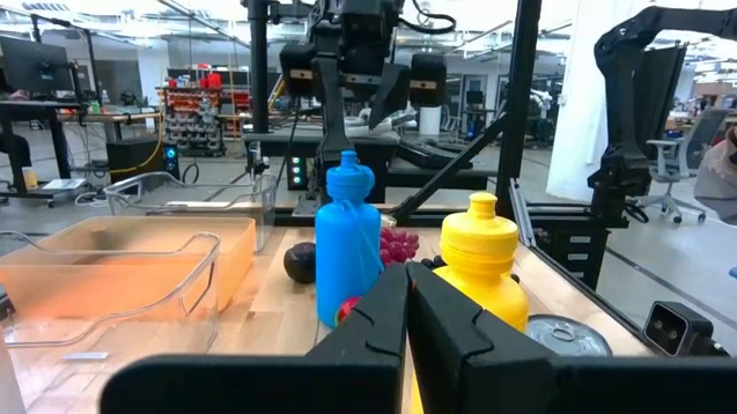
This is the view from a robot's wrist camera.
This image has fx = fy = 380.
**Question:** I want to know how far the bottle located at column 347, row 241 is from the camera.
1) 0.144 meters
2) 0.385 meters
3) 0.236 meters
4) 0.088 meters
**Answer:** 2

**Question:** I want to know how far the surface at column 618, row 174 is from the camera.
1) 0.487 meters
2) 0.307 meters
3) 0.774 meters
**Answer:** 3

**Question:** I want to know how far the surface at column 193, row 45 is from the camera.
1) 4.700 meters
2) 2.307 meters
3) 9.578 meters
4) 1.132 meters
**Answer:** 1

**Question:** I want to know how far the surface at column 613, row 315 is from the camera.
1) 0.465 meters
2) 0.244 meters
3) 0.888 meters
4) 1.695 meters
**Answer:** 1

